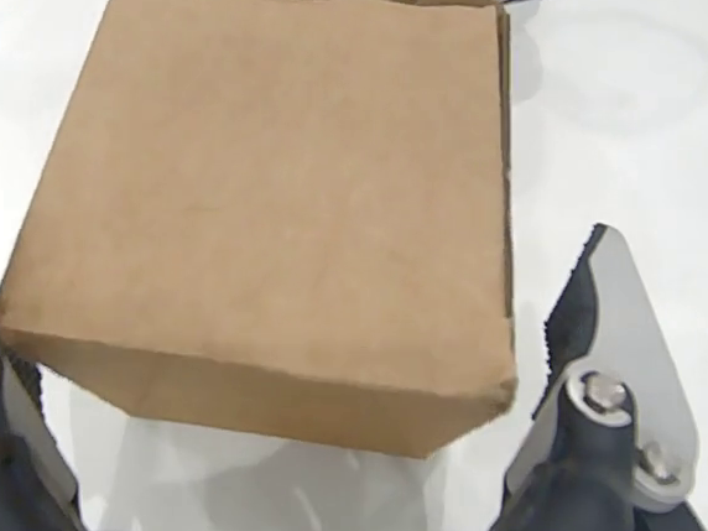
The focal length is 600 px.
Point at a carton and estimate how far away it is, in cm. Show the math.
Pixel: (263, 232)
Endpoints: (53, 145), (507, 211)
Span in pixels = √((507 - 53)² + (211 - 145)²) = 459 px
True span ≈ 8.3 cm
Depth = focal length · true span / span in pixels = 600 · 8.3 / 459 = 10.8 cm
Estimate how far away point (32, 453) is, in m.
0.078
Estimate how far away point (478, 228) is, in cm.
10.0
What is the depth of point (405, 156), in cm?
10.8
